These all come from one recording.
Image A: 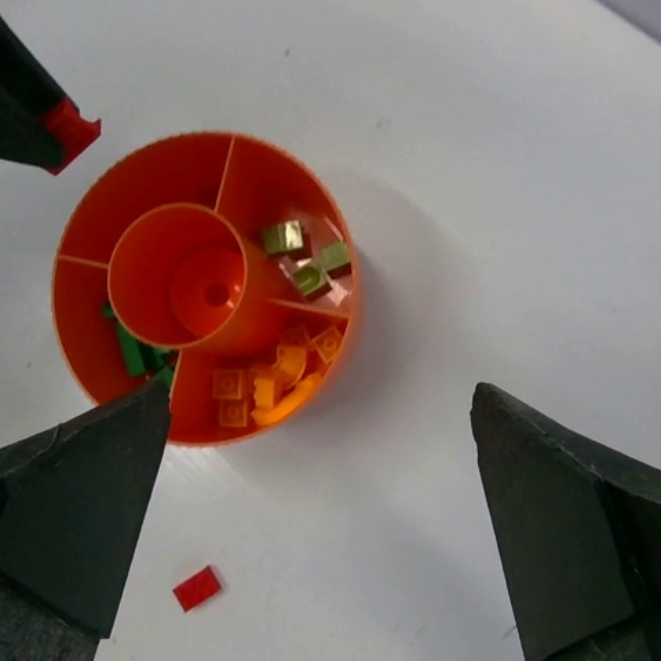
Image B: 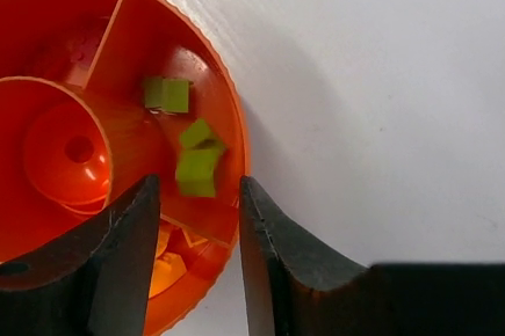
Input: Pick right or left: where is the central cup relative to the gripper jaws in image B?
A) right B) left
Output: B)
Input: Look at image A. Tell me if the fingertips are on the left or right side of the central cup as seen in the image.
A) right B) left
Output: A)
